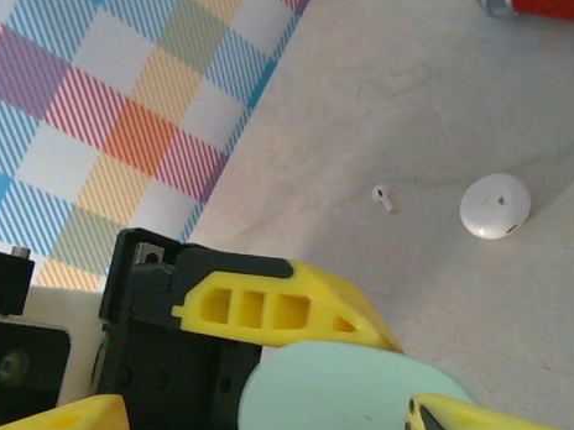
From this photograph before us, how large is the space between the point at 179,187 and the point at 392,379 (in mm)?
699

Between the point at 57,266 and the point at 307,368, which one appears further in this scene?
the point at 57,266

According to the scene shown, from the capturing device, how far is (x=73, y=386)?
0.153 metres

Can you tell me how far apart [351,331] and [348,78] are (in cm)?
51.0

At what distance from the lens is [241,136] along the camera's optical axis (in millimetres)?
744

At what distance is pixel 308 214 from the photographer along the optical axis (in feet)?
1.789

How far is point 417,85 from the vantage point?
0.503 m

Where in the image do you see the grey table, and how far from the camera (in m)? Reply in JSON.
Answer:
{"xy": [561, 99], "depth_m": 0.379}

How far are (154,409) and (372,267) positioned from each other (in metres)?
0.312

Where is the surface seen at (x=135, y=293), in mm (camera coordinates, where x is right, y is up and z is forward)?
(-50, -26, 157)

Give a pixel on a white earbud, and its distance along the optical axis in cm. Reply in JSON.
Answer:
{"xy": [382, 197], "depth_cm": 45.7}

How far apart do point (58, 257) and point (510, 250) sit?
0.602m

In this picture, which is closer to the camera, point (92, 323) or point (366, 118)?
point (92, 323)

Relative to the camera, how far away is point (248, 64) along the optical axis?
2.609 ft

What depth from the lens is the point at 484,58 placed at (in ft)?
1.484

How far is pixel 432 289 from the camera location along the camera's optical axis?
39.1 centimetres

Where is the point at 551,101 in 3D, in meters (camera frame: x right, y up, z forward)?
(0.201, 0.086, 0.384)

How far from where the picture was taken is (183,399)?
0.552 ft

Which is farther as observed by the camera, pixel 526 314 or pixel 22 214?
pixel 22 214
